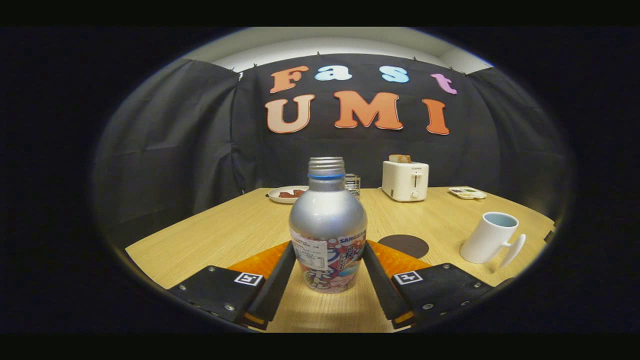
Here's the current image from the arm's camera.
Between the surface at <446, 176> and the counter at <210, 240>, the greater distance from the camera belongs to the surface at <446, 176>.
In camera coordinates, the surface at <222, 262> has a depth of 8 in.
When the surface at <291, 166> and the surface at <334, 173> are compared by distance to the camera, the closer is the surface at <334, 173>.
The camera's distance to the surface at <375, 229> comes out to 14 in.
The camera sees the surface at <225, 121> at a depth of 34 in.
